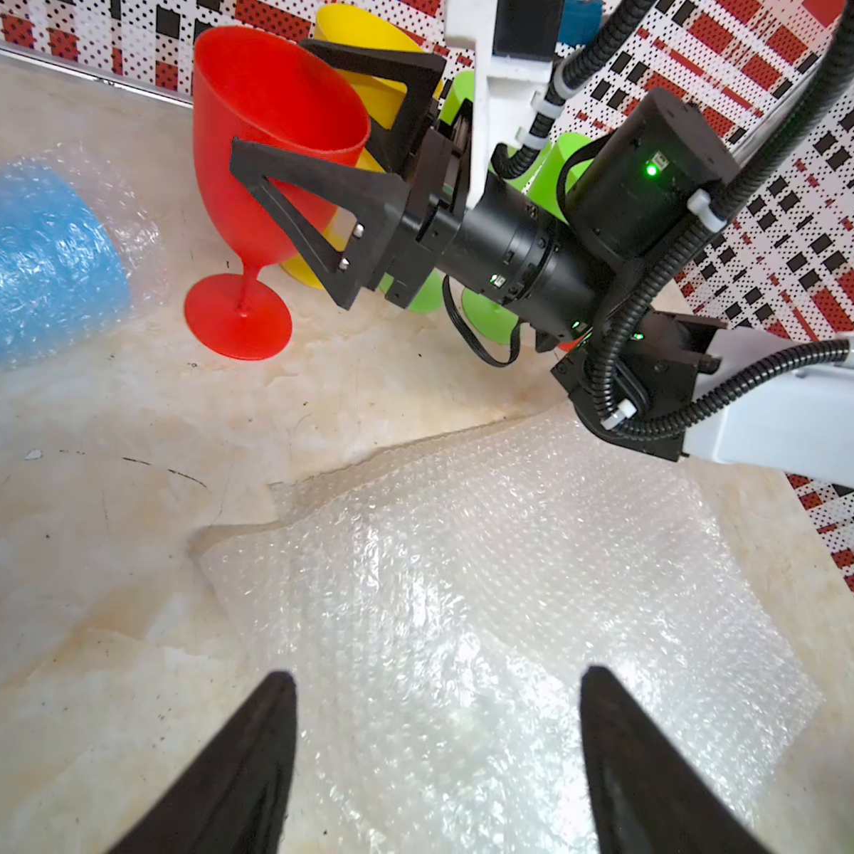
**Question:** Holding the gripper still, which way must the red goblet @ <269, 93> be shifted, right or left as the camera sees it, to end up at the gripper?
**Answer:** right

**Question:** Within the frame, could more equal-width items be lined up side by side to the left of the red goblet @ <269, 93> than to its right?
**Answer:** no

